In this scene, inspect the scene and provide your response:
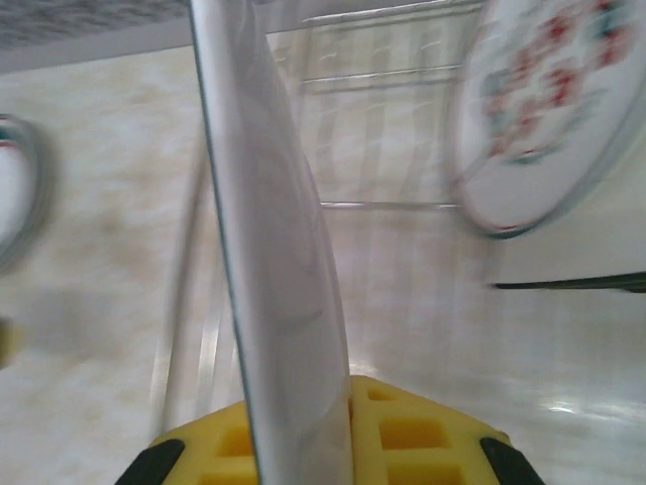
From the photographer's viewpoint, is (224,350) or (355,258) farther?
(224,350)

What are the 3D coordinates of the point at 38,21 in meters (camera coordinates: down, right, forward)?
(-0.244, -0.308, 0.426)

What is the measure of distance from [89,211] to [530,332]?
1.447 feet

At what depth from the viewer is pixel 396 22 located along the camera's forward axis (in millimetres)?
344

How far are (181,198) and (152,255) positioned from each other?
0.204 ft

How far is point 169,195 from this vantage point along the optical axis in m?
0.398

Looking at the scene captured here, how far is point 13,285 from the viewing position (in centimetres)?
45.1

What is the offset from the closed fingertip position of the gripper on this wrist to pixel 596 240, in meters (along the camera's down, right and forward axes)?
(-0.038, 0.126, 0.089)

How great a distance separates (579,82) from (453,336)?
0.571 ft

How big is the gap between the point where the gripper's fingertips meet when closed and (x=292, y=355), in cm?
4.3

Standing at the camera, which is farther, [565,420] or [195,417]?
[195,417]

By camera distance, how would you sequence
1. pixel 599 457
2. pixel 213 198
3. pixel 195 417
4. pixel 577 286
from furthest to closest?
pixel 213 198 → pixel 195 417 → pixel 599 457 → pixel 577 286

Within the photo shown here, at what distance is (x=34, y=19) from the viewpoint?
1.389 feet

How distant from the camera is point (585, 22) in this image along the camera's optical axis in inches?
7.68

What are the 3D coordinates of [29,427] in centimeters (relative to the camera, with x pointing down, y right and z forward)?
(18.5, -29.9, 40.1)

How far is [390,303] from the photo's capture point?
11.93 inches

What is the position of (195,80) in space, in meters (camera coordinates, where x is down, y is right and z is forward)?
(-0.176, -0.135, 0.417)

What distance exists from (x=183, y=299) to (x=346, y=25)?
0.962 feet

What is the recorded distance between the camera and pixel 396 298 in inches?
11.90

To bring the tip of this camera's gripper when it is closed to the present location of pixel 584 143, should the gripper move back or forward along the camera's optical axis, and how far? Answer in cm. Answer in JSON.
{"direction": "forward", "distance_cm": 8.0}

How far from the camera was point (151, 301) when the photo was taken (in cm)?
37.9

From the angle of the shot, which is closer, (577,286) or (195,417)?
(577,286)

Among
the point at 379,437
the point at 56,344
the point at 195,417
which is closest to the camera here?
the point at 379,437

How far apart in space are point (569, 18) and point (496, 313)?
7.15 inches

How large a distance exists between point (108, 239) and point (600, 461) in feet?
1.487

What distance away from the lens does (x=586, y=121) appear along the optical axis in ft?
0.583

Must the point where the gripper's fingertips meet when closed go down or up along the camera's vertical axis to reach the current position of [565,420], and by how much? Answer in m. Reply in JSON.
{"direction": "down", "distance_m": 0.076}
